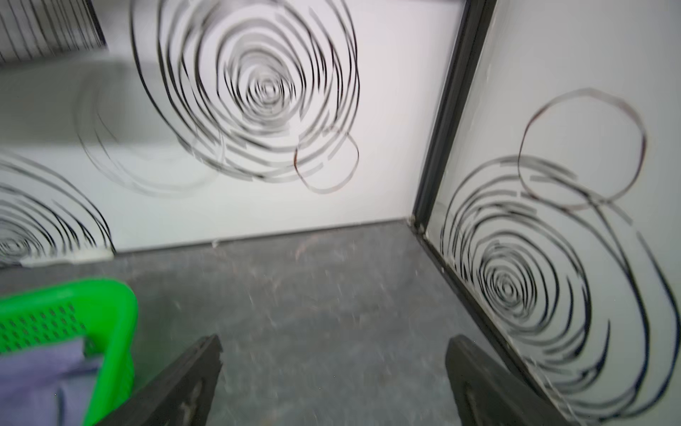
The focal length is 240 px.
[INFO] the green basket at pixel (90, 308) left/right of gripper: left
[INFO] forward gap from the gripper tips along the gripper's axis to the green basket: 11.9 centimetres
